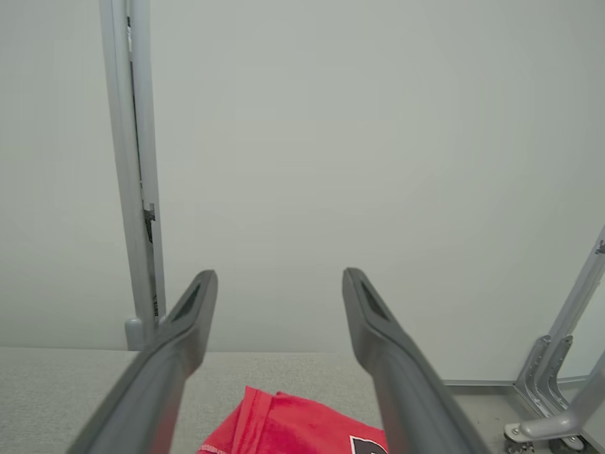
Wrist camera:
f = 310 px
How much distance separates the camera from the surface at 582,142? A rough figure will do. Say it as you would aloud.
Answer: Six hundred fifty-six millimetres
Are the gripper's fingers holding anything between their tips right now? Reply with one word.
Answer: No
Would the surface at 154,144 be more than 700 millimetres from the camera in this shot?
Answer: Nope
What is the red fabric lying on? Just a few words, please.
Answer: A grey, speckled surface
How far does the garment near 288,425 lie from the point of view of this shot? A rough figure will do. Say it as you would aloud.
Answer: Two hundred seventy-one millimetres
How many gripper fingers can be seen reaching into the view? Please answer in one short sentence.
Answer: There are two gripper fingers in view.
